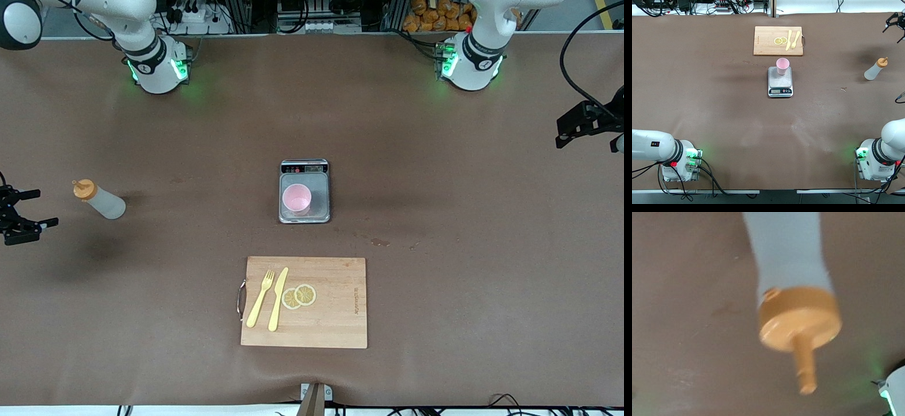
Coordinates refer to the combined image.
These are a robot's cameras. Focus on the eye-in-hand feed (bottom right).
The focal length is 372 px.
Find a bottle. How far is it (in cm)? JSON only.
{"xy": [786, 256], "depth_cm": 25.8}
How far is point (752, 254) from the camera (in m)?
0.410
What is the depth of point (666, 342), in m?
0.565
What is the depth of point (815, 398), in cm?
74.8
